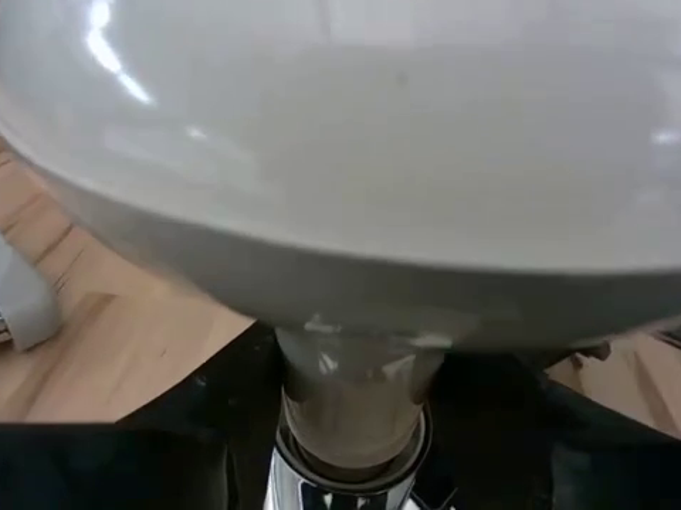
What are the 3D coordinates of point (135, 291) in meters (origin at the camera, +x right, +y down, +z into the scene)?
(-0.109, 0.019, 0.235)

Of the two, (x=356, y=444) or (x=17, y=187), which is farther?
(x=17, y=187)

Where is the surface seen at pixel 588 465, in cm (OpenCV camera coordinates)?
(2.7, 2.3, 5.2)

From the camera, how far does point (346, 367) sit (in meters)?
0.075

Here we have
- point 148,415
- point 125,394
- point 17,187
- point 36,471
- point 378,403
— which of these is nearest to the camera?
point 36,471

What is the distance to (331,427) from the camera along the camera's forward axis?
0.295ft

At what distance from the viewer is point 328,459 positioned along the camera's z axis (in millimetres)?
99

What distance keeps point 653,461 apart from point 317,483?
7.8cm

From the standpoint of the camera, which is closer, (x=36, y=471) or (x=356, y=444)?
(x=36, y=471)

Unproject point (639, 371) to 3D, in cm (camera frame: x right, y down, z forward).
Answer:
(13.5, 5.3, 22.0)

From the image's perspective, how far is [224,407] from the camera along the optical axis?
0.205 feet

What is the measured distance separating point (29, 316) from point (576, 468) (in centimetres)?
23.1

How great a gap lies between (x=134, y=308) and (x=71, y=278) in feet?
0.152

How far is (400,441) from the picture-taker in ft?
0.325

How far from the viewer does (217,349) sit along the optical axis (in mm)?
210

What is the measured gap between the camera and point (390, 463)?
4.15 inches

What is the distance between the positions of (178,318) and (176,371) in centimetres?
3.3

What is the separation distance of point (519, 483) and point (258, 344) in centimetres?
4.8

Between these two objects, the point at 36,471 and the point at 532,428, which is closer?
the point at 36,471

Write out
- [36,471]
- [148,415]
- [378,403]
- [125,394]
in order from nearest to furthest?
1. [36,471]
2. [148,415]
3. [378,403]
4. [125,394]

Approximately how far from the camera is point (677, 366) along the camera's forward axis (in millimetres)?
223

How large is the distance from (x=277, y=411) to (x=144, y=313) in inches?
6.31

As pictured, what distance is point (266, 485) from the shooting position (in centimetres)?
8.2
